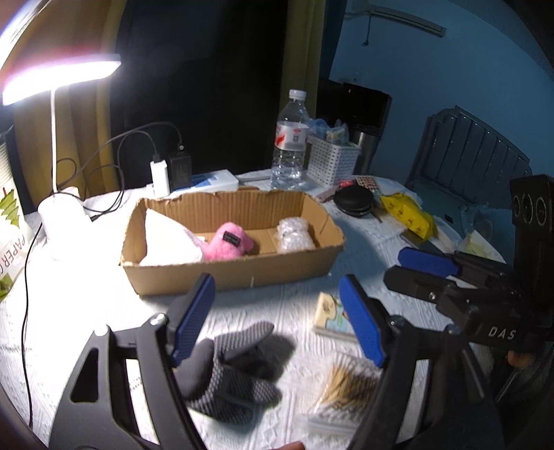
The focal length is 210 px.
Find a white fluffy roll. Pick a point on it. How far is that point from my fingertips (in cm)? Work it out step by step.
Where the fingertips would meet: pixel (274, 278), depth ≈ 13.1 cm
White fluffy roll: pixel (294, 235), depth ≈ 28.7 cm
Forward = object depth − fingertip depth = 28.7 − 13.1 = 15.6 cm
Right of the fingertips ≈ 2.6 cm
Down from the fingertips ≈ -1.8 cm
Straight-line distance = √(forward² + right² + down²) = √(15.6² + 2.6² + (-1.8)²) = 15.9 cm
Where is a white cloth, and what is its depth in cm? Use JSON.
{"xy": [166, 239], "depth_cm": 22.2}
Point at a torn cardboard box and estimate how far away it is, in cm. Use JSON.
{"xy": [239, 275], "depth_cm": 22.1}
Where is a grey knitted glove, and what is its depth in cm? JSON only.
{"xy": [235, 374], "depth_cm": 14.1}
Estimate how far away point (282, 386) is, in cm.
15.8
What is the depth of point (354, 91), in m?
1.522
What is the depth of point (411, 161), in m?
1.758
